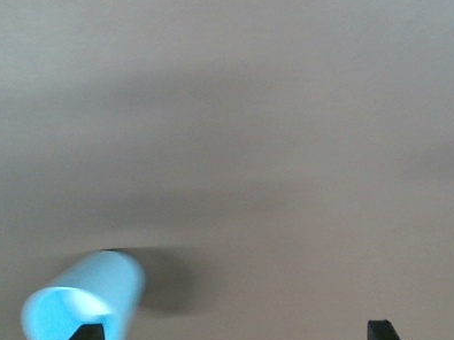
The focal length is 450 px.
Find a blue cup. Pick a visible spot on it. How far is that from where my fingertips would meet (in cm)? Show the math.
Where the fingertips would meet: at (239, 326), depth ~ 16.4 cm
Blue cup: at (100, 290), depth ~ 36.3 cm
Forward = object depth - fingertip depth = 36.3 - 16.4 = 19.9 cm
Right of the fingertips ~ -12.7 cm
Down from the fingertips ~ 4.3 cm
Distance = sqrt(forward**2 + right**2 + down**2) = sqrt(19.9**2 + (-12.7)**2 + 4.3**2) = 24.0 cm
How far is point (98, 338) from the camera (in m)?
0.14
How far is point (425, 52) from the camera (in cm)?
35.3
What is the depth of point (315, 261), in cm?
41.7
